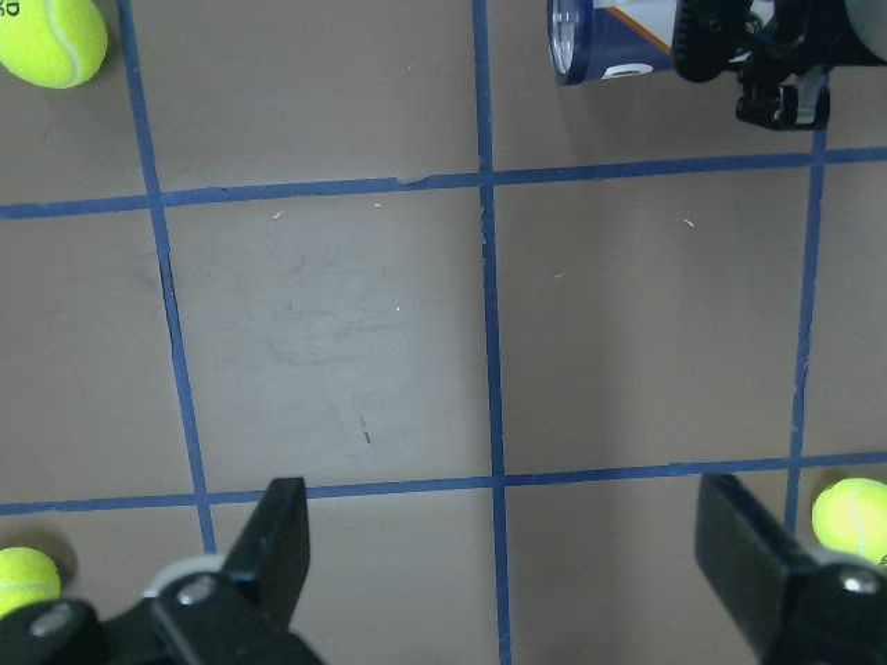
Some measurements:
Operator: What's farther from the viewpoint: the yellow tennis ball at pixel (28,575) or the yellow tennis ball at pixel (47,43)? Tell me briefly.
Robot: Looks like the yellow tennis ball at pixel (28,575).
